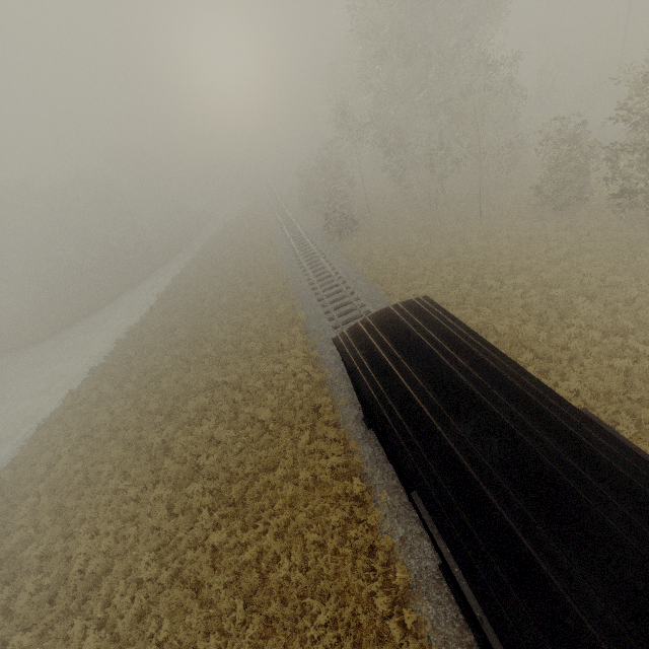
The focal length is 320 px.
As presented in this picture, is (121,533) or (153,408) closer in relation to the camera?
(121,533)

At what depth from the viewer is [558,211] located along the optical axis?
2261 cm

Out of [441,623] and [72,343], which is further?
[72,343]

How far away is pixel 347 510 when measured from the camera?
36.1 ft

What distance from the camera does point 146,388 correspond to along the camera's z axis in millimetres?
22297

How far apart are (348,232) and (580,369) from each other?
76.7ft

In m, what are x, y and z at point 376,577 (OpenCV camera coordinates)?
(1.57, 7.58, 9.73)

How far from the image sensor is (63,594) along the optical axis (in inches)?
472

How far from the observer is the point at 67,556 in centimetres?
1377

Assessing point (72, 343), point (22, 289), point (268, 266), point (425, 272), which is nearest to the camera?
point (425, 272)

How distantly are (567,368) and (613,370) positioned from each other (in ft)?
4.97

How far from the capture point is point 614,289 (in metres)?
15.3

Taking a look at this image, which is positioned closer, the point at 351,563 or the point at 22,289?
the point at 351,563

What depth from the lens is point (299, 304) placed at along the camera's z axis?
78.1 feet

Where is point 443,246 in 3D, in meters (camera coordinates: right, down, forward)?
(8.62, -5.61, 23.47)

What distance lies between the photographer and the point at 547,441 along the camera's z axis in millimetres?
5711

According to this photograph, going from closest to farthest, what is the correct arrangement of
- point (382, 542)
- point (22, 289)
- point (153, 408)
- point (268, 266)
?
point (382, 542) < point (153, 408) < point (268, 266) < point (22, 289)

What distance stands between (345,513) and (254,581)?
356 centimetres
